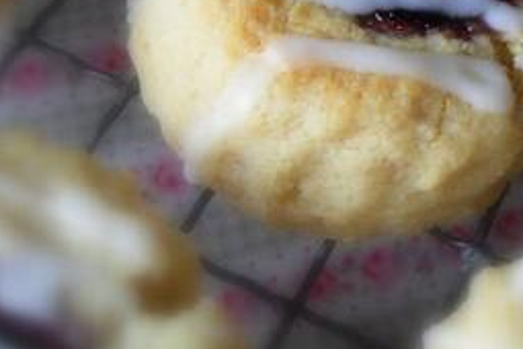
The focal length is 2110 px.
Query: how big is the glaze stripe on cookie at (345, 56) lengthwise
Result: 3.2 centimeters
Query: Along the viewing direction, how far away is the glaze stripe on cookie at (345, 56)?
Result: 21.5 centimeters
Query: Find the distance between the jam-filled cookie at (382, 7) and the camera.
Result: 21.8 centimeters
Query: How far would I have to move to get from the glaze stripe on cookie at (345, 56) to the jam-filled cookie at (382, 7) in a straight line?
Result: 0.7 centimeters
